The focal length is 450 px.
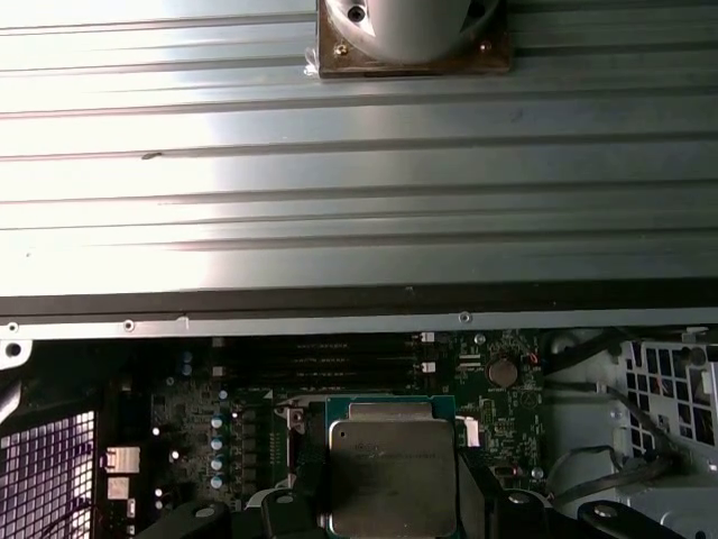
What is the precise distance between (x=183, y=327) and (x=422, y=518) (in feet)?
0.379

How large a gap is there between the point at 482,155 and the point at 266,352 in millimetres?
228

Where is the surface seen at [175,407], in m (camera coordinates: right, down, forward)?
(-0.135, 0.097, 0.324)

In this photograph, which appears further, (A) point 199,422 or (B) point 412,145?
(B) point 412,145

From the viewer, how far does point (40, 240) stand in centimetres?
36.1

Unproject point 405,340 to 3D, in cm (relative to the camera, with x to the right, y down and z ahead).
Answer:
(3.4, 4.7, 32.3)

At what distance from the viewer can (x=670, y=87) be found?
0.359 meters

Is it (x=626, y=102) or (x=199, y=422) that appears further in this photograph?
(x=626, y=102)

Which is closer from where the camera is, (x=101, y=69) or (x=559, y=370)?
(x=559, y=370)

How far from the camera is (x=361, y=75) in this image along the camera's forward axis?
36.5 cm

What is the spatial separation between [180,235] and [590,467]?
1.179 ft

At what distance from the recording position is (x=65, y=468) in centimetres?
26.3

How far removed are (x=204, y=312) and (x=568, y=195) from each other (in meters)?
0.294

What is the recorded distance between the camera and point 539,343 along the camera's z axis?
0.322 meters

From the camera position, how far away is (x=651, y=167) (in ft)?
1.148

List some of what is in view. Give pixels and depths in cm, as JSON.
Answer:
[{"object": "cpu", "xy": [393, 472], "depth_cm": 14.5}]

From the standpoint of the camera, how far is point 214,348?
316 mm

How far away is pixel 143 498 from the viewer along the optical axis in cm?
30.6
